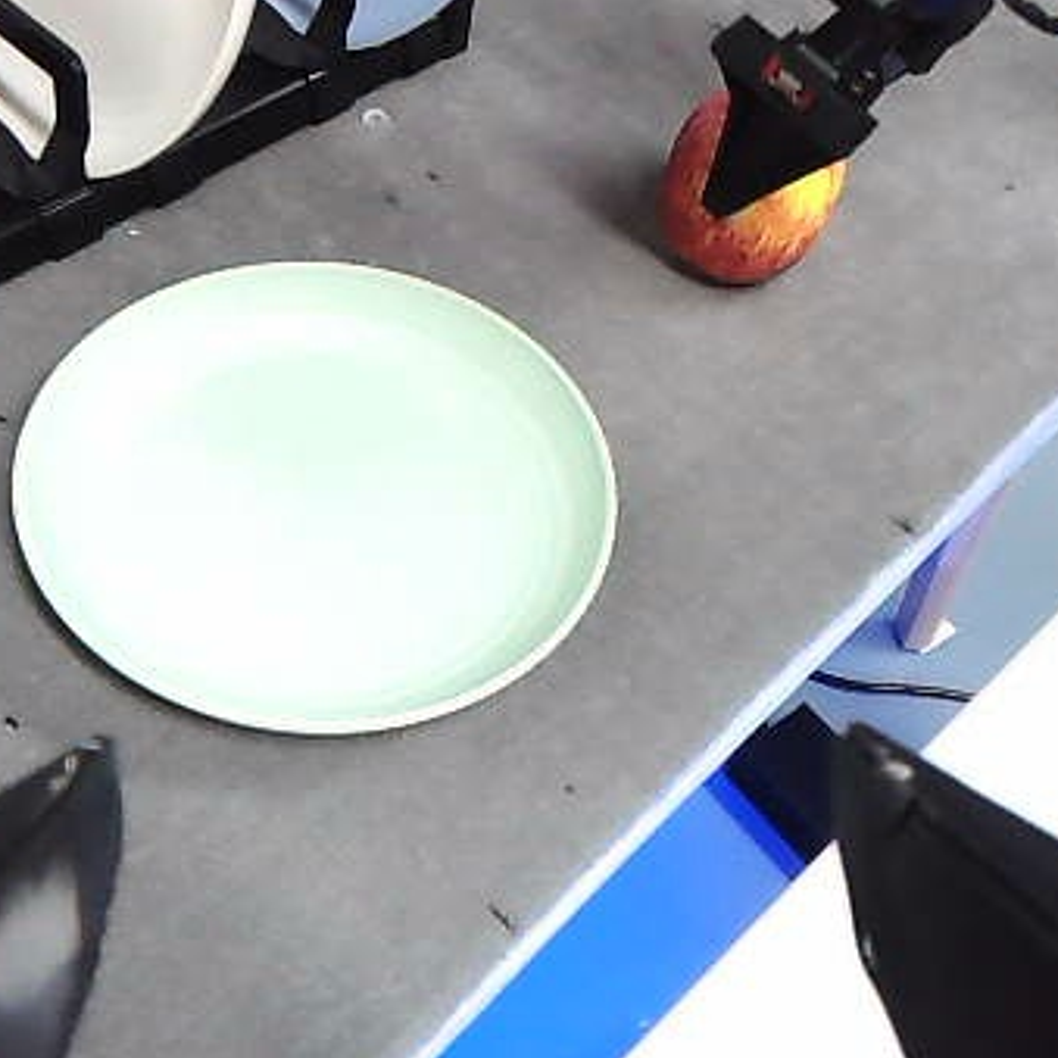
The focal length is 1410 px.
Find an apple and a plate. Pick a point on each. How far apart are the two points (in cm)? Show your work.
Apple: pixel (744, 248), depth ≈ 56.4 cm
Plate: pixel (313, 491), depth ≈ 49.6 cm
Gap in the image plane ≈ 19.0 cm
Depth gap = 56.4 - 49.6 = 6.8 cm
Distance = √(gap in the image plane² + depth gap²) = √(19.0² + 6.8²) = 20.2 cm
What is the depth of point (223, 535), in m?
0.480
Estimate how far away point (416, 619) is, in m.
0.468
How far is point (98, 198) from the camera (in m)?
0.549
